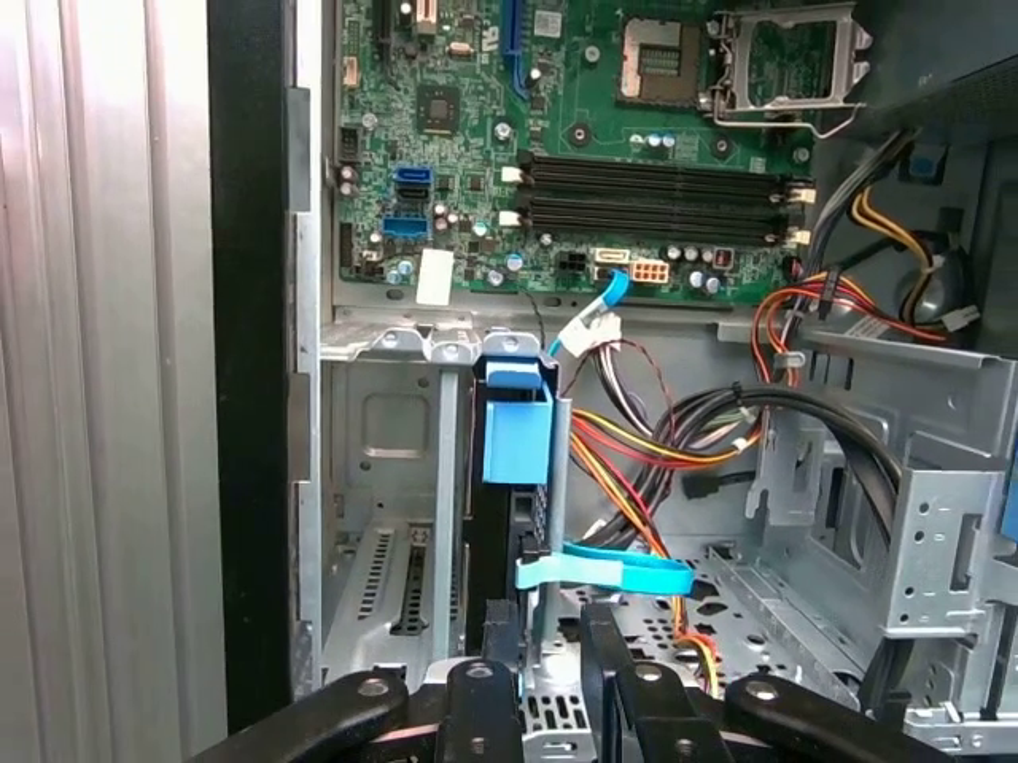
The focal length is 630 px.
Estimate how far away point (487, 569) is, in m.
0.208
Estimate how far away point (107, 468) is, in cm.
34.1
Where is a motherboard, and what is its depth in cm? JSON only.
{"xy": [532, 142], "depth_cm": 31.5}
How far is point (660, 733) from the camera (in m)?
0.089
